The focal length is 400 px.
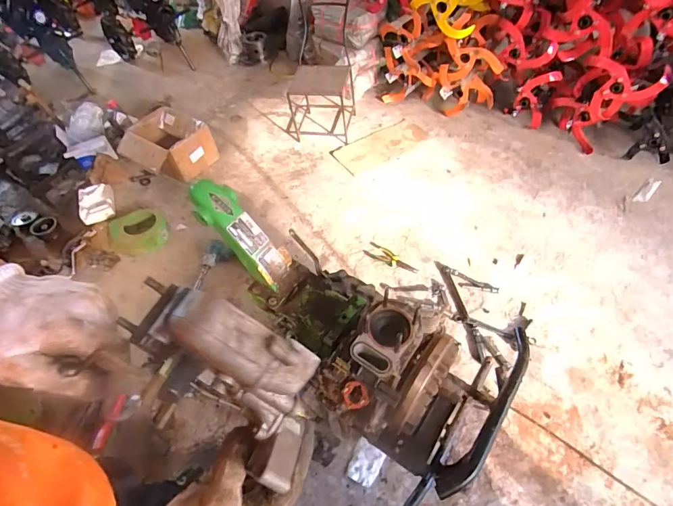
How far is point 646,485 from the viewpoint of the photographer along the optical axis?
1.20 meters

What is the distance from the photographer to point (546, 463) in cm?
126.0

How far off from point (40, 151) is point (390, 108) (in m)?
2.02

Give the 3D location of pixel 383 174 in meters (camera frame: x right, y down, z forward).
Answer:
(0.236, -0.395, 2.009)

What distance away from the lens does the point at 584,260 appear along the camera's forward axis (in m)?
1.63

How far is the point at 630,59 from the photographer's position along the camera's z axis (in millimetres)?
1826

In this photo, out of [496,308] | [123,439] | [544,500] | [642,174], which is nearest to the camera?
[544,500]

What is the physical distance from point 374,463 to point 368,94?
6.302 ft

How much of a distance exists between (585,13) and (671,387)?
147.0cm

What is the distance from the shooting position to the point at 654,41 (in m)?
1.69

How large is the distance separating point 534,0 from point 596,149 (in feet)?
2.51

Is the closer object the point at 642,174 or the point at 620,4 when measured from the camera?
the point at 620,4

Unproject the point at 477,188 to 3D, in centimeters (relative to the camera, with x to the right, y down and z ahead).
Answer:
(68.0, -31.1, 192.9)

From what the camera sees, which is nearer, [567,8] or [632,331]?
[632,331]

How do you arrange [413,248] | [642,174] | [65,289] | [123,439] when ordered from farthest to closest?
[642,174]
[413,248]
[123,439]
[65,289]

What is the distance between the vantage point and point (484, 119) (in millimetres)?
2192

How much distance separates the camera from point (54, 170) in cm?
226.7

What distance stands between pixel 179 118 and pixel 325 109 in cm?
79.6

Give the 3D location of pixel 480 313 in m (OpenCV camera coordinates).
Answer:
(0.564, 0.236, 1.564)

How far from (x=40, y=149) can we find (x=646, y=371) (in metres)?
3.08

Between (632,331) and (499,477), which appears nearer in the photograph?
(499,477)

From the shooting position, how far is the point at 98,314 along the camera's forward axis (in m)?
0.37

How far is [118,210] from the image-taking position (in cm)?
196.6
